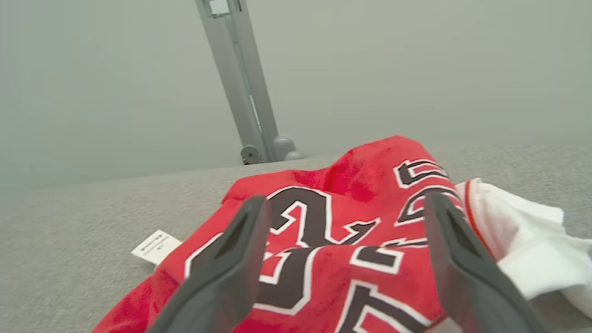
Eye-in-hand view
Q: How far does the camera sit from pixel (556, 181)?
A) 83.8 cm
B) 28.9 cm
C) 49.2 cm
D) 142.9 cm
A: B)
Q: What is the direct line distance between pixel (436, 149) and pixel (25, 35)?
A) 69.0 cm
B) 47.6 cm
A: A)
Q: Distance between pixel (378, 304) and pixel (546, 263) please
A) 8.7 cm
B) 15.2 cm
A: A)
